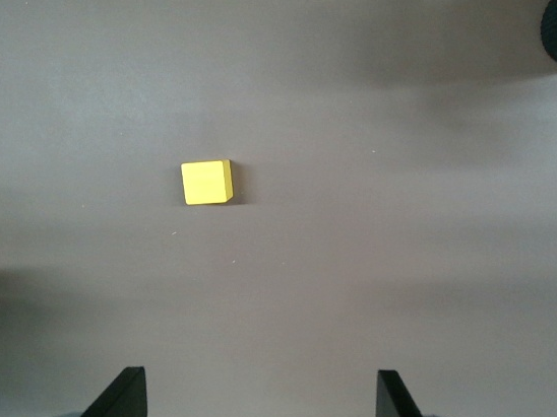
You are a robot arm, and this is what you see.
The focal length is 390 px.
### Would a move to the left bring the gripper in line with the block? Reply YES or NO.
YES

### Ignoring left-right and up-down, how far ahead of the fingers along the tool axis is the block in mm? Tell me briefly.
About 312 mm, forward only.

